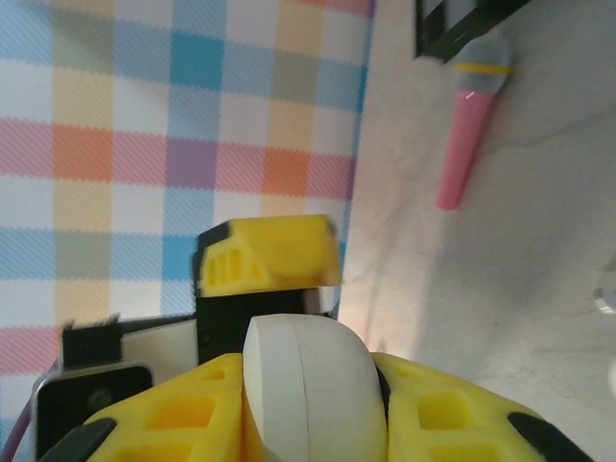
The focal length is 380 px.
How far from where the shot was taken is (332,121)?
73.6 cm

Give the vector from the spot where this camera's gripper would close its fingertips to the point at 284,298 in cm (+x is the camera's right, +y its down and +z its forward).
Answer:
(-1.0, -0.4, 8.6)

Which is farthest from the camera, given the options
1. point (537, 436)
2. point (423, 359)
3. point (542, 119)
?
point (423, 359)

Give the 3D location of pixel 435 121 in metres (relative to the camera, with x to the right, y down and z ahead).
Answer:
(0.170, -0.142, 0.484)

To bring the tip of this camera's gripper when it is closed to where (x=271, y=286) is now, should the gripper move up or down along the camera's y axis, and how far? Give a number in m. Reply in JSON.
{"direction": "up", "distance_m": 0.019}

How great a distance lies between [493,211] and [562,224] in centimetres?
7.7

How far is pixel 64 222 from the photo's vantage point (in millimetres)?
636

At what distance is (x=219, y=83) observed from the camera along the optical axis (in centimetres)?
66.5

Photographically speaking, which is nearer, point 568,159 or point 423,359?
point 568,159

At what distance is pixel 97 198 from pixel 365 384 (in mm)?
683

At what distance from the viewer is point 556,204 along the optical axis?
31.9cm

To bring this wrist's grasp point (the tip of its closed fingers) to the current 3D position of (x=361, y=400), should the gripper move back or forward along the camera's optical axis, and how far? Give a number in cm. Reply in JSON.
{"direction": "back", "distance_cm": 2.2}

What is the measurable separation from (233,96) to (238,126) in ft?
0.172

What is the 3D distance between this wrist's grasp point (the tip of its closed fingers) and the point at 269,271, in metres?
0.032

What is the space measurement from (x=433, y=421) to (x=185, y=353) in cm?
13.5

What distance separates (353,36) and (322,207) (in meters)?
0.332

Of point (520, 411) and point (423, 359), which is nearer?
point (520, 411)

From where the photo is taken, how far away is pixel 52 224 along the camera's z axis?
63.2cm

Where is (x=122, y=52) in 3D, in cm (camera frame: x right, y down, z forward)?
(-29.6, -29.4, 61.3)

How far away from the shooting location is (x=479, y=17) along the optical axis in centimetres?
37.7

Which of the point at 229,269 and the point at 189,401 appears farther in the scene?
the point at 229,269

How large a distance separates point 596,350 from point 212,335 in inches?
11.39

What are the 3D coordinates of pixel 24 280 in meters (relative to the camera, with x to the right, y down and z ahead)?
(-0.474, 0.082, 0.637)

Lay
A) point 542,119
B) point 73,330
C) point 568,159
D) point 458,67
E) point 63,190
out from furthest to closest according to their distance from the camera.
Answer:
point 63,190, point 458,67, point 542,119, point 568,159, point 73,330

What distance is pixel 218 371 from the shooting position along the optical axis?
8.1 cm

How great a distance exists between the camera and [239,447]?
6.7 centimetres

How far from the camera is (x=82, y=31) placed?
0.592 meters
